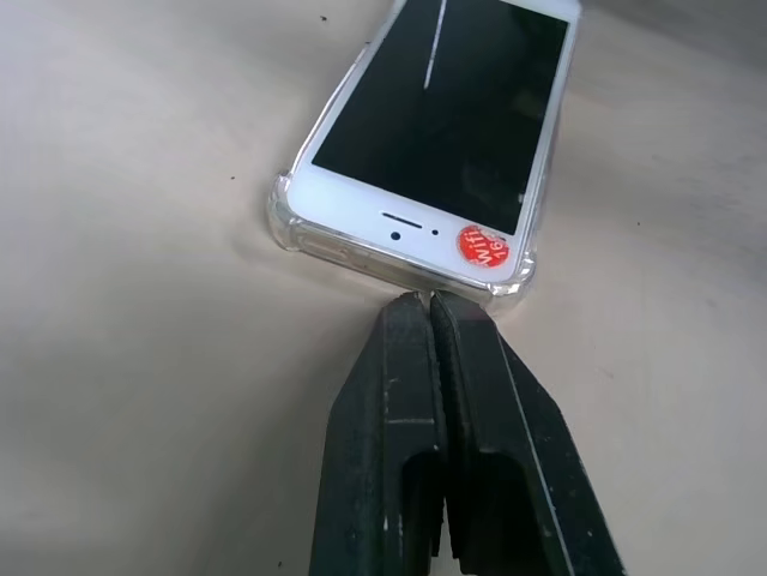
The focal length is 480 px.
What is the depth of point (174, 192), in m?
0.113
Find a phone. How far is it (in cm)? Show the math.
Location: (414, 185)
Edge pixels: (323, 113), (549, 154)
Apparent size = √((549 − 323)² + (154 − 113)²) = 230 px
Physical size ≈ 5.9 cm
Depth = focal length × physical size ÷ apparent size = 480 × 5.9 ÷ 230 = 12.3 cm
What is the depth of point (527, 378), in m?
0.067
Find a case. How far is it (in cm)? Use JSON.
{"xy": [296, 234], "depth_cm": 10.6}
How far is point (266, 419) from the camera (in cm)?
9.1
